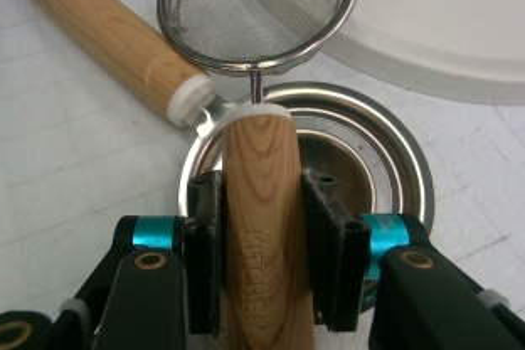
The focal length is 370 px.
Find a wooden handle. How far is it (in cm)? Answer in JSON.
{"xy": [268, 312], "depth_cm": 7.3}
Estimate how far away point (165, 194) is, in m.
0.121
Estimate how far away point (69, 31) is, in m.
0.144
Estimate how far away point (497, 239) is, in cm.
11.4
